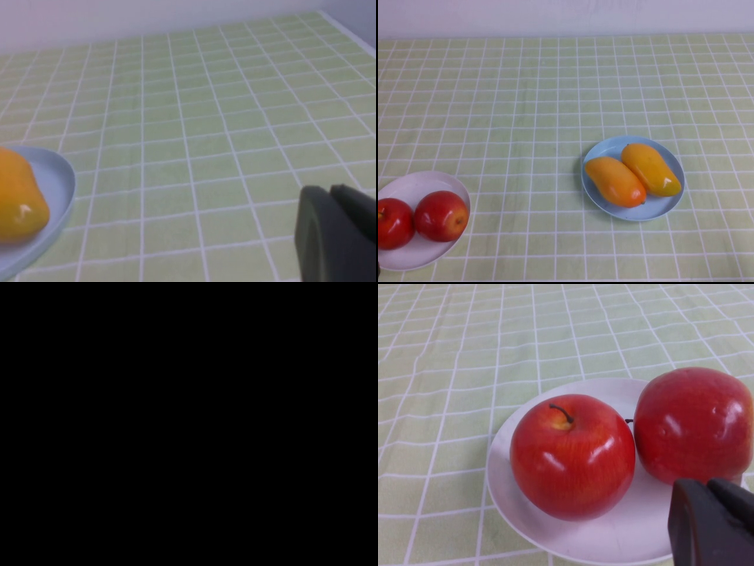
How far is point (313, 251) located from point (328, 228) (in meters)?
0.016

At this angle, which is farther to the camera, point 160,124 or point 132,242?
point 160,124

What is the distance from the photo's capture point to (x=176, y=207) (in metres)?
0.364

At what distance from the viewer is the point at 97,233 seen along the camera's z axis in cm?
34.5

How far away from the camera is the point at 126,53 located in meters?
0.719

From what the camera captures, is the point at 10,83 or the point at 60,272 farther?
the point at 10,83

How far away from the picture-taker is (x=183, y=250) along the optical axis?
0.321 meters

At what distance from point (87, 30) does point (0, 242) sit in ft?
1.654

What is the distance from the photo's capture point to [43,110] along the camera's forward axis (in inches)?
22.06

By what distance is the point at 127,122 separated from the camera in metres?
0.505

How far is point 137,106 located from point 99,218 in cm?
21.5

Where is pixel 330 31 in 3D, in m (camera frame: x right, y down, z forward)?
(0.247, -0.190, 0.696)

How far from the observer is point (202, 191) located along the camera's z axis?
0.379 metres

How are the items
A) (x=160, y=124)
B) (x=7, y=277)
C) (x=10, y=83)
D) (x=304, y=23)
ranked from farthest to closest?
1. (x=304, y=23)
2. (x=10, y=83)
3. (x=160, y=124)
4. (x=7, y=277)

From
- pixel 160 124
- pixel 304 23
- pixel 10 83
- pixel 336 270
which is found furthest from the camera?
pixel 304 23

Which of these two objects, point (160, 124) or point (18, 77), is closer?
point (160, 124)

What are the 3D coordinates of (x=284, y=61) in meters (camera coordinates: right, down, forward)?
(0.148, -0.123, 0.612)

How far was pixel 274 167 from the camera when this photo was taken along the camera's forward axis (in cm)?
40.0

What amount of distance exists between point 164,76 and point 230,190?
29.2 centimetres

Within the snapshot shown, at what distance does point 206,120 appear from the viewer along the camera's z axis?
49.0 centimetres

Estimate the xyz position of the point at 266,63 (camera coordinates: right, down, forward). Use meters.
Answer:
(0.121, -0.121, 0.614)

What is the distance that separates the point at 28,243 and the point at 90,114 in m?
0.232

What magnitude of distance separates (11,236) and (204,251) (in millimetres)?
159
